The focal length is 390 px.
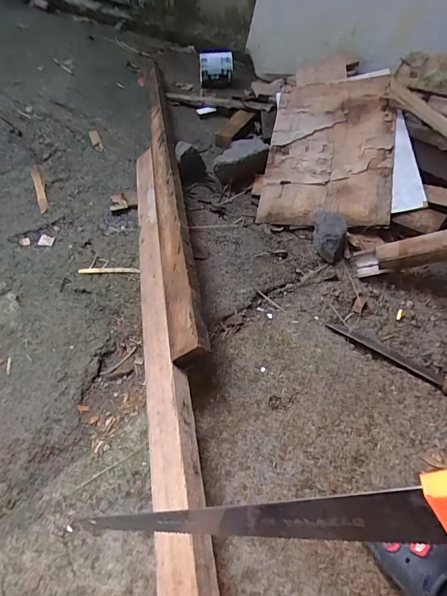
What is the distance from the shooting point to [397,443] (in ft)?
2.129

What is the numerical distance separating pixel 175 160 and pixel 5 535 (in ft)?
2.936

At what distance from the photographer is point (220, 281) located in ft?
2.973

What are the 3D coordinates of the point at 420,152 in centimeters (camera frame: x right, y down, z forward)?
(51.2, -37.8, 101.1)

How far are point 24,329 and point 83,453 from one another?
31.1 cm

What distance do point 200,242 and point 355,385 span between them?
19.96 inches

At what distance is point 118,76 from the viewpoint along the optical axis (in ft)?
5.319

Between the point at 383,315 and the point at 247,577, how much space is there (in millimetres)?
554

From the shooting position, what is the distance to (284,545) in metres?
0.555

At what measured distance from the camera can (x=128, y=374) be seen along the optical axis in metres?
0.769

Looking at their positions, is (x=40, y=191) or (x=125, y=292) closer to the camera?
(x=125, y=292)

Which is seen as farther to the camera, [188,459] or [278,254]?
[278,254]

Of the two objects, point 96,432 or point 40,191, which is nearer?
point 96,432

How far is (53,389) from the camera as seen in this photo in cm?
72.9

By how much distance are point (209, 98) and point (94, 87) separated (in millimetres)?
514

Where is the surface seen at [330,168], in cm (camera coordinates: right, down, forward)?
(28.8, -34.7, 104.4)

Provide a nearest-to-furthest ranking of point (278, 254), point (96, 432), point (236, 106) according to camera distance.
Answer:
1. point (96, 432)
2. point (278, 254)
3. point (236, 106)

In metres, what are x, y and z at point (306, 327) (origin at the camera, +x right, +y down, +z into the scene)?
(0.172, 0.061, 0.808)

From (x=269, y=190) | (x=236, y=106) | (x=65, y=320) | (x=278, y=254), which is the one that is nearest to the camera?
(x=65, y=320)

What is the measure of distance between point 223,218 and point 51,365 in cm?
56.2

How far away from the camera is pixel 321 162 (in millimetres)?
1056

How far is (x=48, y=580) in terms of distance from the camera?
1.758 ft

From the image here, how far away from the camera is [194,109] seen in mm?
1410
